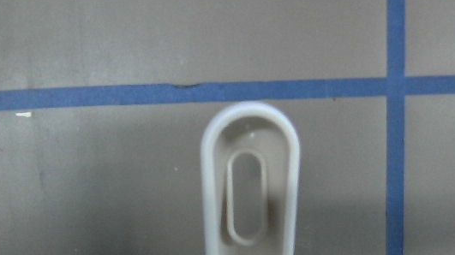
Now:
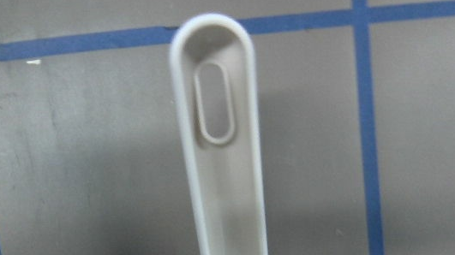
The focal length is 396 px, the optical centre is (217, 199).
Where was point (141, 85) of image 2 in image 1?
[142, 147]
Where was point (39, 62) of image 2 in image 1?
[30, 114]
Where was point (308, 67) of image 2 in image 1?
[332, 139]
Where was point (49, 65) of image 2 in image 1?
[40, 119]
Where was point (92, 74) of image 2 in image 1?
[88, 132]
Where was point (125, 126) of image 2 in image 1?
[121, 192]
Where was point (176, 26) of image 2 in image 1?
[187, 85]
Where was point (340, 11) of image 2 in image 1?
[374, 79]
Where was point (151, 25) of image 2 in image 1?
[158, 81]
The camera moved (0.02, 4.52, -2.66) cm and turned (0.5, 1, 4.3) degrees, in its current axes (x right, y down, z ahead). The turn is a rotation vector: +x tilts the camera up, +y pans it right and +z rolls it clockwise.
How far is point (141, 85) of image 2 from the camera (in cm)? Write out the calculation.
Same point in image 1: (142, 147)
Lens distortion: small
Corrected for the turn = (142, 147) rotated by (-0.5, -1, -4.3) degrees = (131, 156)
Shift in y = 156 - 85 = 71 px
Pixels from centre = 156 - 199 = -43 px
Depth = (focal length * move down - pixels from centre * move ahead) / shift = (396 * 4.52 - (-43) * (-2.66)) / 71 = (1789.92 - 114.38) / 71 = 1675.54 / 71 = 23.6 cm
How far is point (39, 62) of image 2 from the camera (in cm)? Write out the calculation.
Same point in image 1: (30, 114)
Lens distortion: small
Corrected for the turn = (30, 114) rotated by (-0.5, -1, -4.3) degrees = (16, 131)
Shift in y = 131 - 62 = 69 px
Pixels from centre = 131 - 199 = -68 px
Depth = (focal length * move down - pixels from centre * move ahead) / shift = (396 * 4.52 - (-68) * (-2.66)) / 69 = (1789.92 - 180.88) / 69 = 1609.04 / 69 = 23.3 cm
